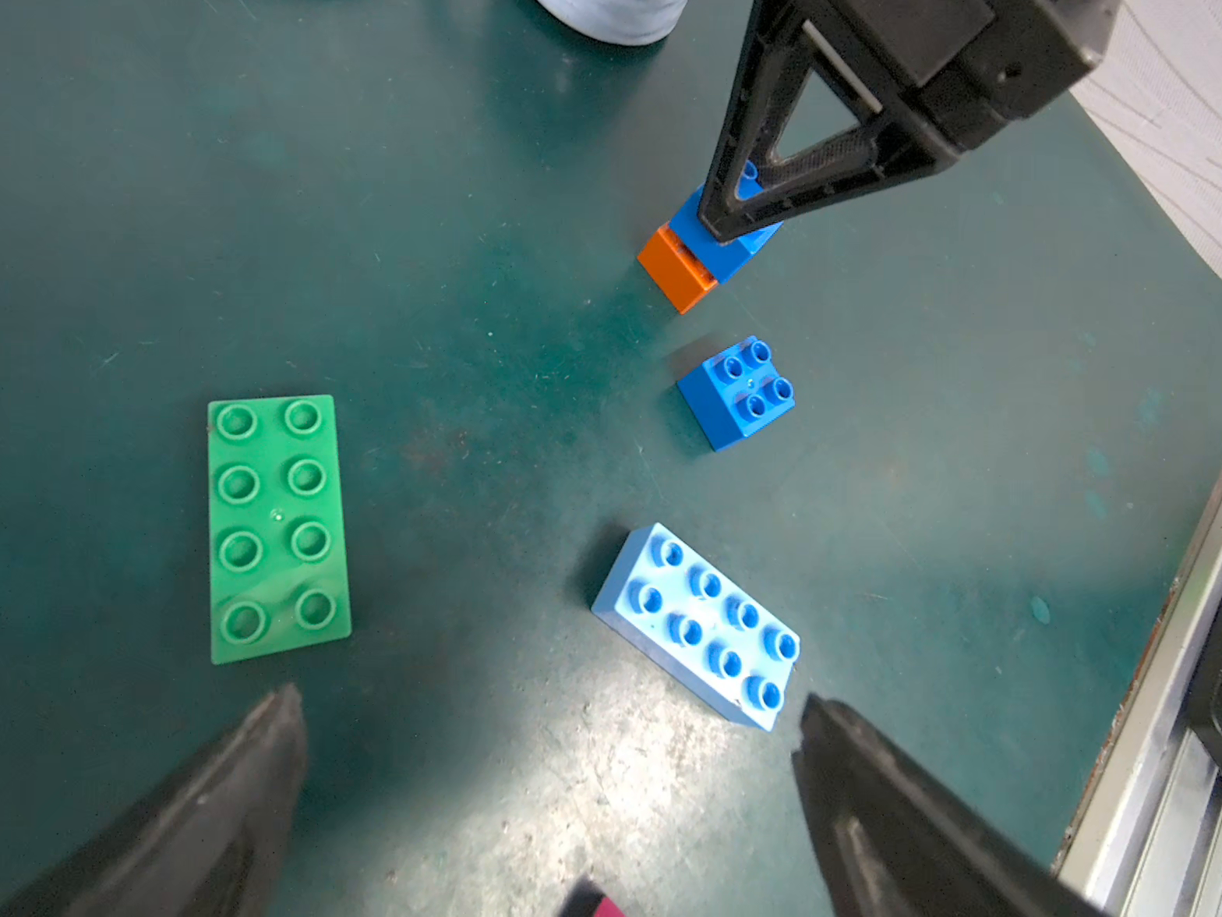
Prompt: If I pad the canvas so the green brick seen at (x=277, y=527) ends up centred, which side needs the extra padding, right or left?
Response: left

Prompt: With the photo rotated by two full turns, is the green brick seen at (x=277, y=527) to the left or right of the light blue brick seen at (x=697, y=622)?
Response: left

